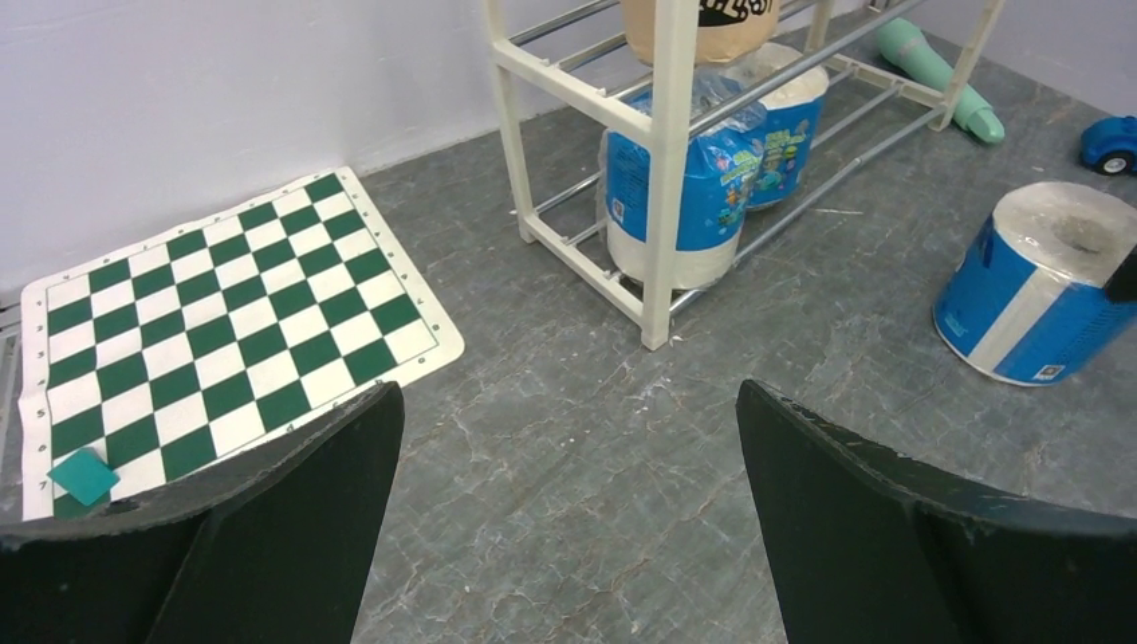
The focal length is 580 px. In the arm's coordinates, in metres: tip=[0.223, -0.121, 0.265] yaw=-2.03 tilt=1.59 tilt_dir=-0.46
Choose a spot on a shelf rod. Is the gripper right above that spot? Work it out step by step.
Shelf rod: pixel (523, 40)
Where the gripper would land: (611, 637)
Error right in the picture ≈ -0.041 m
Error up in the picture ≈ 0.352 m
Picture right, in the arm's axes = (cos(yaw), sin(yaw)) = (cos(-2.03), sin(-2.03)) = (-0.443, -0.896)
Picture up, in the arm's axes = (-sin(yaw), cos(yaw)) = (0.896, -0.443)
Move = error right × picture right + error up × picture up = -0.041 × (-0.443, -0.896) + 0.352 × (0.896, -0.443) = (0.334, -0.119) m
Goal = tip + move = (0.223, -0.121) + (0.334, -0.119) = (0.557, -0.240) m
Distance to move = √(0.334² + (-0.119)²) = 0.355 m
Lined up (within 0.02 m)? 0.355 ≥ 0.02, so no
